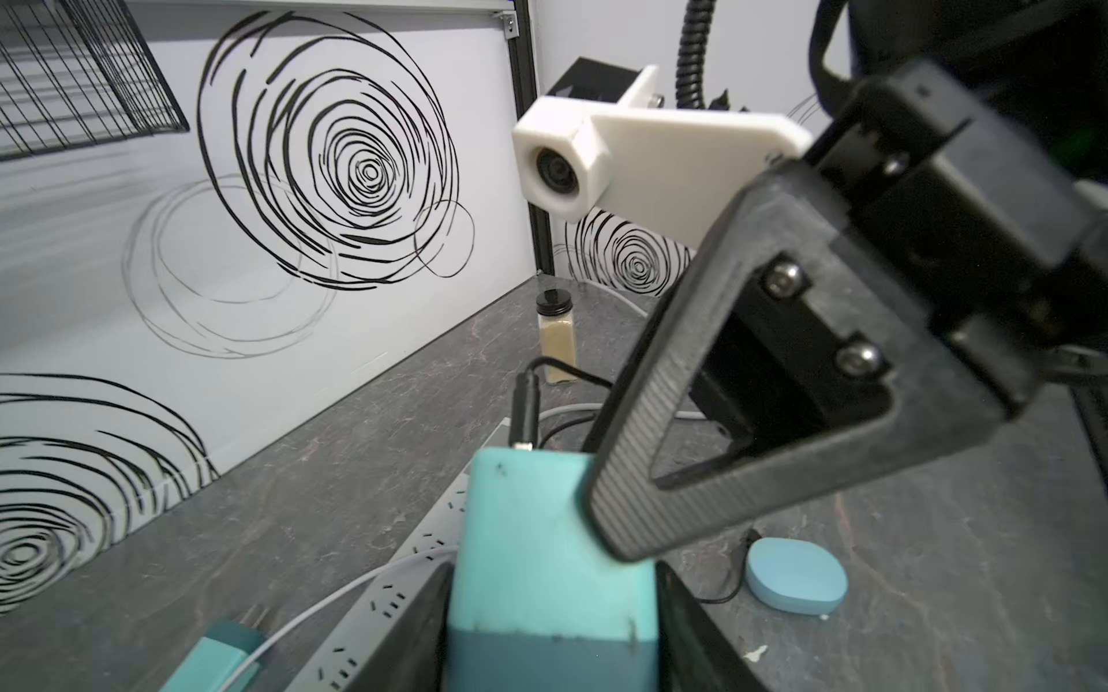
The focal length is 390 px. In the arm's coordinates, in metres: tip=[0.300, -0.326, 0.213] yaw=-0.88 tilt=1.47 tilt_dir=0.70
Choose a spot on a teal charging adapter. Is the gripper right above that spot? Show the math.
Teal charging adapter: at (541, 526)
Where the gripper would land: (551, 569)
Offset right in the image ≈ 0.001 m
Offset up in the image ≈ -0.005 m, ignoring height (the point only appears above the landing spot because of the viewpoint)
Image right, in the arm's axes = (cos(yaw), sin(yaw)) = (cos(-0.88), sin(-0.88)) = (0.637, -0.771)
Image up, in the arm's axes = (-sin(yaw), cos(yaw)) = (0.771, 0.637)
Move = offset right * image right + offset up * image up = 0.001 * (0.637, -0.771) + (-0.005) * (0.771, 0.637) = (-0.003, -0.004) m
New position = tip + move = (0.300, -0.326) + (-0.003, -0.004) = (0.297, -0.330) m
Length of the move = sqrt((-0.003)^2 + (-0.004)^2) = 0.005 m
Lined up (within 0.02 m)? 0.005 < 0.02, so yes
